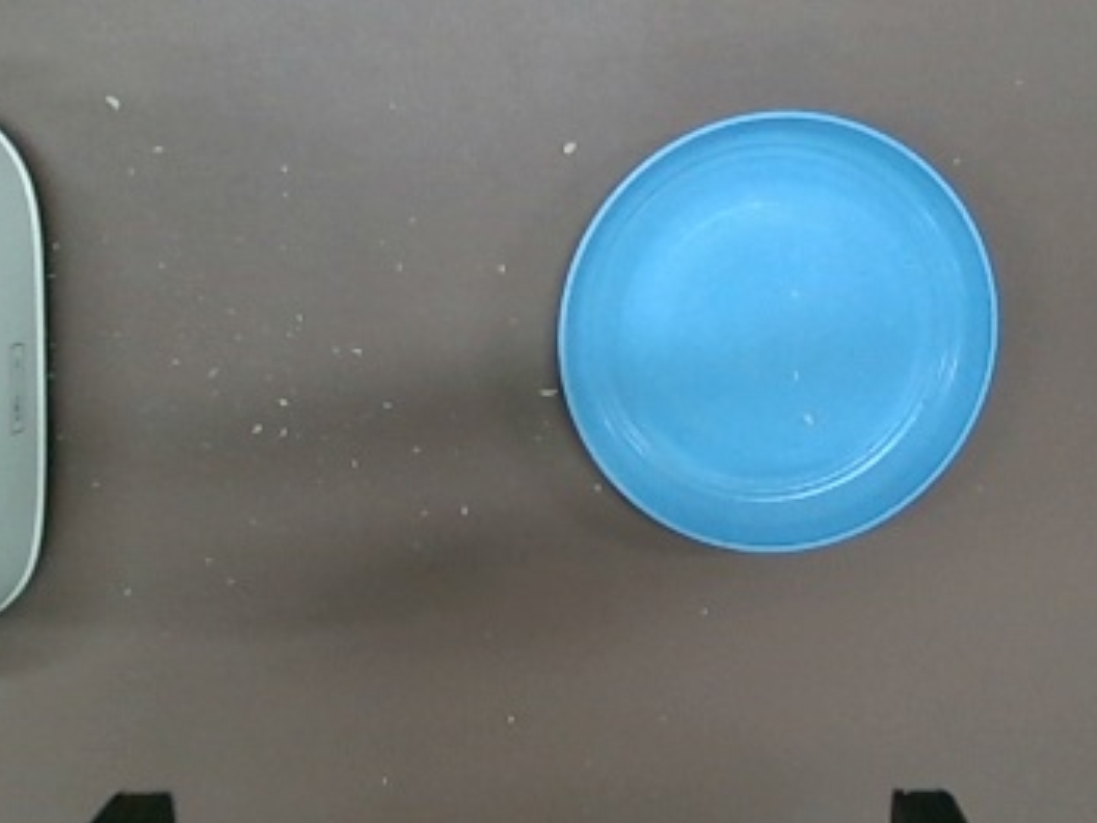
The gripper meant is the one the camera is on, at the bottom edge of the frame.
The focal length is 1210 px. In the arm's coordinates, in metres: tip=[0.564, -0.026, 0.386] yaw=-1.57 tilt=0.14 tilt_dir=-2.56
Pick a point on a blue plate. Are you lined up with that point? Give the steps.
Blue plate: pixel (780, 307)
Going straight down, the gripper lands at: (524, 320)
Gap right in the image ≈ 0.117 m
Gap up in the image ≈ 0.004 m
Image right, in the arm's axes = (cos(yaw), sin(yaw)) = (cos(-1.57), sin(-1.57)) = (0.001, -1.000)
Image up, in the arm's axes = (-sin(yaw), cos(yaw)) = (1.000, 0.001)
Move = gap right * image right + gap up * image up = 0.117 * (0.001, -1.000) + 0.004 * (1.000, 0.001) = (0.004, -0.117) m
New position = tip + move = (0.564, -0.026) + (0.004, -0.117) = (0.568, -0.143) m
Length of the move = sqrt(0.004^2 + (-0.117)^2) = 0.117 m
Lined up (within 0.02 m)? 0.117 >= 0.02, so no
